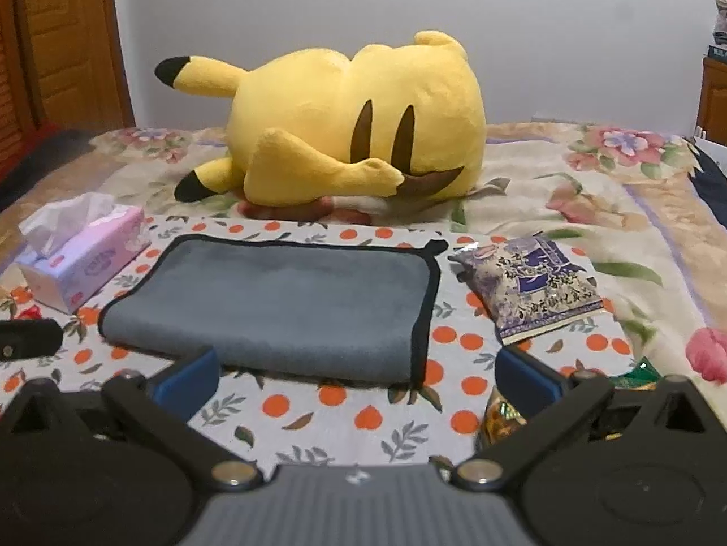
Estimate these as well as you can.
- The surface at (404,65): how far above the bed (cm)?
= 17.9
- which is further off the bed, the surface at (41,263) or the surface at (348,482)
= surface at (348,482)
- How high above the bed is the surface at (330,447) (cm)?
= 0.0
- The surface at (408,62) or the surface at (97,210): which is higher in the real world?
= surface at (408,62)
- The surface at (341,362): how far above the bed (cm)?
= 1.8
